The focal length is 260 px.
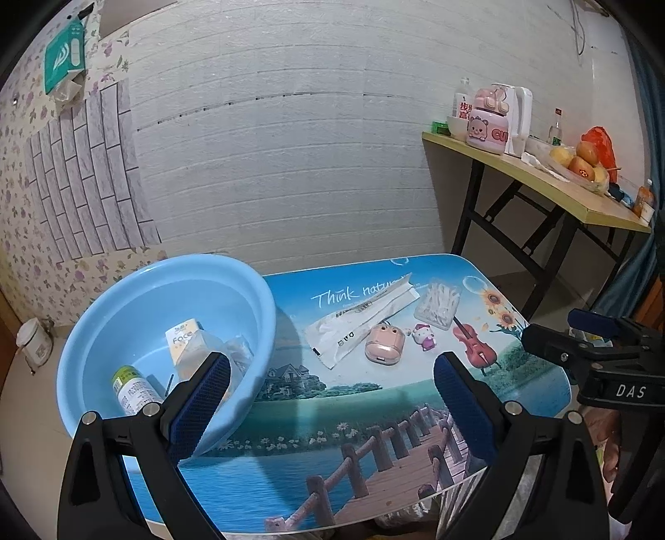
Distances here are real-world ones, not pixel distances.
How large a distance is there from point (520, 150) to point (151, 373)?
949 millimetres

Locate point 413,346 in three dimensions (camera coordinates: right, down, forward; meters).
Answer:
(0.100, 0.080, 0.295)

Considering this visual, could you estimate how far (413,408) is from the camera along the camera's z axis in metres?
0.230

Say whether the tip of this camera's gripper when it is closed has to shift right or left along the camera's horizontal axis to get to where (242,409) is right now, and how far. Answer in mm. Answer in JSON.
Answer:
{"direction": "left", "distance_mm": 57}

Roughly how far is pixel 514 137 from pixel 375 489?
0.807 m

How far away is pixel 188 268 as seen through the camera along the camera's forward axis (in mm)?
284

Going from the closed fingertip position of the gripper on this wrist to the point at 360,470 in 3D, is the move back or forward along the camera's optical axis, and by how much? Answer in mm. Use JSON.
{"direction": "forward", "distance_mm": 50}

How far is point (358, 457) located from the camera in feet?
0.626

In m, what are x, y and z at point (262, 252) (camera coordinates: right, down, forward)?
(-0.240, -0.100, 0.861)

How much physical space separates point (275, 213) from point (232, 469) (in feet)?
2.385

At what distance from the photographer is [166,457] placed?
44mm

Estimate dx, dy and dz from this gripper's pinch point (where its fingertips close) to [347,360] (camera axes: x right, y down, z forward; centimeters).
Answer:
(1.8, 5.6, 15.1)

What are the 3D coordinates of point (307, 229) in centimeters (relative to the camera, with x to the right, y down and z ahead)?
(-8.1, -17.3, 84.1)

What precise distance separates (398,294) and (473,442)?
0.955 feet

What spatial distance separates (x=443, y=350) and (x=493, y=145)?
49.4 centimetres

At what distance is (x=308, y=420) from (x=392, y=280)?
25.7 centimetres

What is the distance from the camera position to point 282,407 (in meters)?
0.234

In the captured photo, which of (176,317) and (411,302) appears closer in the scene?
(176,317)

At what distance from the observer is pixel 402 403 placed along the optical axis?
235 millimetres

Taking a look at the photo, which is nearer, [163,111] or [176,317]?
[176,317]

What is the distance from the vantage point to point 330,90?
56.7cm

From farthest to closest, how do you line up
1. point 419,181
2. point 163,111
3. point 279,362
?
point 419,181, point 163,111, point 279,362

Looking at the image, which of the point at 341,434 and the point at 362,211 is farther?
the point at 362,211

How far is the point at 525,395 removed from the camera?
21.9 cm

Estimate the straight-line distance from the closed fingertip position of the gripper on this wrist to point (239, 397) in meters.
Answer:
0.072

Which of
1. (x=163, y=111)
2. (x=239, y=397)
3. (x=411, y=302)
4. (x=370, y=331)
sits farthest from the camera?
(x=163, y=111)

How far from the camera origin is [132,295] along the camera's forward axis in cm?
25.4
